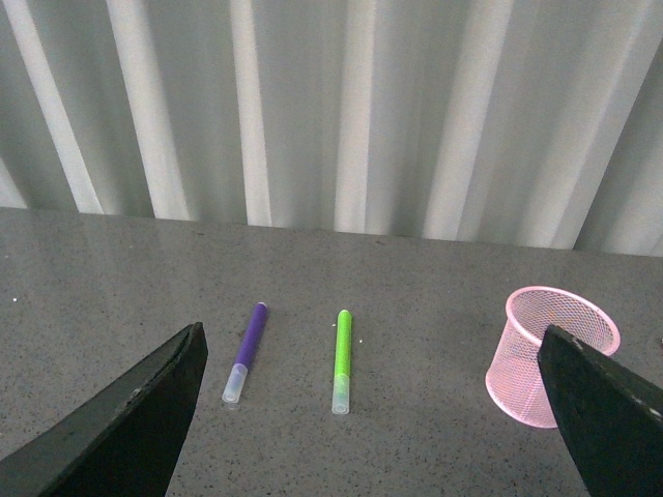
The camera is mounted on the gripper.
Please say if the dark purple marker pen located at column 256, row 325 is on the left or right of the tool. left
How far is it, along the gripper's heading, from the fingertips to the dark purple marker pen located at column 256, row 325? 28.2 centimeters
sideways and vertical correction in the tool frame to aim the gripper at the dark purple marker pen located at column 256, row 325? left: 9.2 centimeters; down: 23.0 centimeters
